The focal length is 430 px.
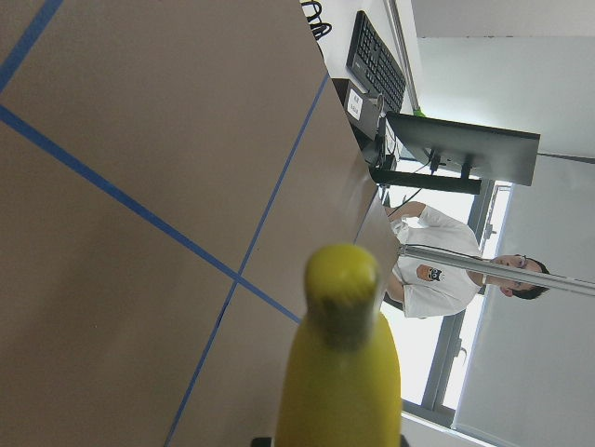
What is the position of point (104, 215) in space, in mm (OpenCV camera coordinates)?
(-188, -10, 420)

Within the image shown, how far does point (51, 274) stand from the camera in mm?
384

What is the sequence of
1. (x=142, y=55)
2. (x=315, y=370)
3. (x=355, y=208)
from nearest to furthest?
(x=315, y=370) < (x=142, y=55) < (x=355, y=208)

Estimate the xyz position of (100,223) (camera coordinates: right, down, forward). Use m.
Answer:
(-0.191, -0.001, 0.419)

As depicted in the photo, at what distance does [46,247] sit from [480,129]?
83.0 cm

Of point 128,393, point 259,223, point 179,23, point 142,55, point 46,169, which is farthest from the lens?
point 259,223

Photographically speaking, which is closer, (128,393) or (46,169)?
(46,169)

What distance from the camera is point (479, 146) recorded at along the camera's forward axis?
3.264 feet

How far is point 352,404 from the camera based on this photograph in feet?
0.371

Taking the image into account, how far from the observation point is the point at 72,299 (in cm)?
40.8

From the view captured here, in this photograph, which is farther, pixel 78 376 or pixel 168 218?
pixel 168 218

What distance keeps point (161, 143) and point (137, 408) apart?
31.0 centimetres

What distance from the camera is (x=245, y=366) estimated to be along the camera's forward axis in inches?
27.82

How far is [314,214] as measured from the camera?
822 mm

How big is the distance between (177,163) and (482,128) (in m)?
0.681

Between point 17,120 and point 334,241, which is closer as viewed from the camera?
point 17,120

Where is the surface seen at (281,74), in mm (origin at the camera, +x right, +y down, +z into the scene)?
(-24, -222, 634)

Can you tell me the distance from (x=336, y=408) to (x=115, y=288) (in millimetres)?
390

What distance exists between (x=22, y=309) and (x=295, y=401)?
34.0cm

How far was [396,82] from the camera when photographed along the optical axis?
1.349 metres

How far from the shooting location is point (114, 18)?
0.389 m

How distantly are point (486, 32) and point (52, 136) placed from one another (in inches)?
87.37

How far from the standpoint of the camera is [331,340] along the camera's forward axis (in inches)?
4.42
